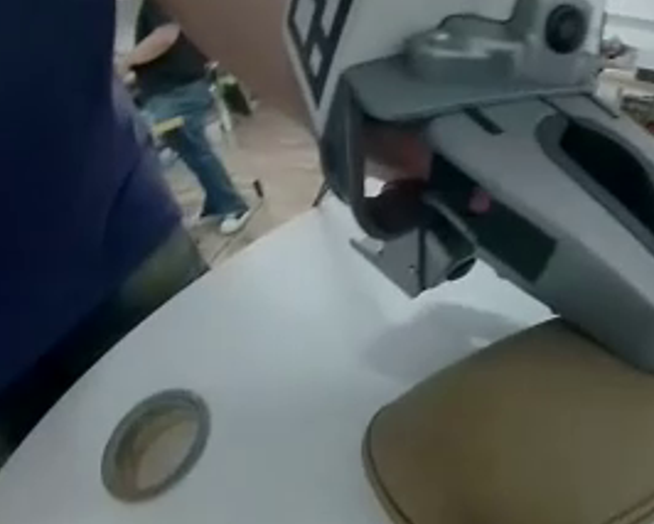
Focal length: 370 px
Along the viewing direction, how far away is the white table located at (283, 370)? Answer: 211 millimeters
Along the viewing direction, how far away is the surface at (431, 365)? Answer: 184 millimeters
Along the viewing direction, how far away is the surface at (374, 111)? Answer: 105 millimeters
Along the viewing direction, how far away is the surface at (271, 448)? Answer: 169 millimeters
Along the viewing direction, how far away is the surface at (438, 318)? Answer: 214 millimeters
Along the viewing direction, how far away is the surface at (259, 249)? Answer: 344 millimeters
